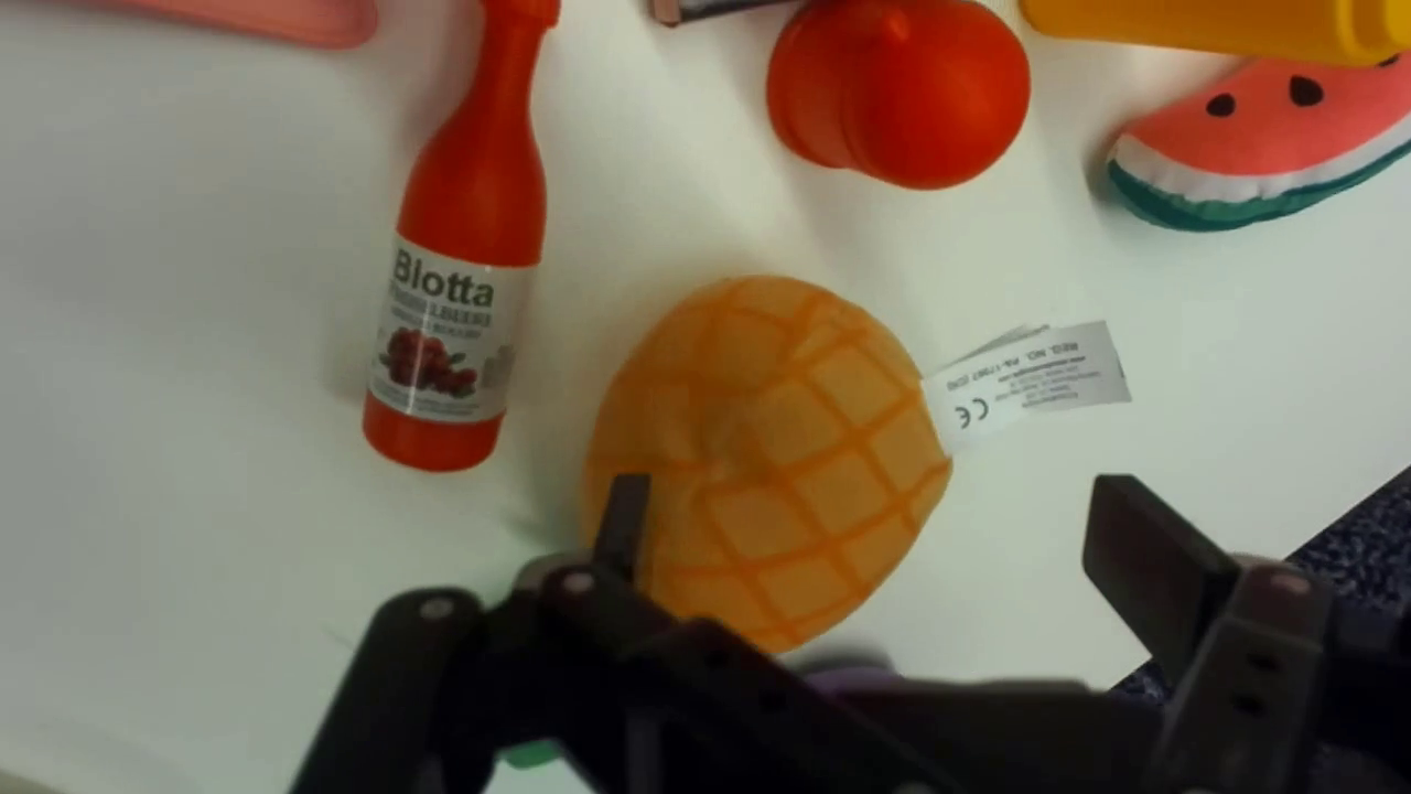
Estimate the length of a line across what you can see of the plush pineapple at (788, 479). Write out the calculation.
True size ≈ 8.2 cm
Opposite edges: (632, 350), (895, 567)
Apparent size = √((895 − 632)² + (567 − 350)²) = 341 px
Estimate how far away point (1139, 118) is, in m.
0.26
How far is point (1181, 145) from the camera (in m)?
0.24
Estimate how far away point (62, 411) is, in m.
0.19
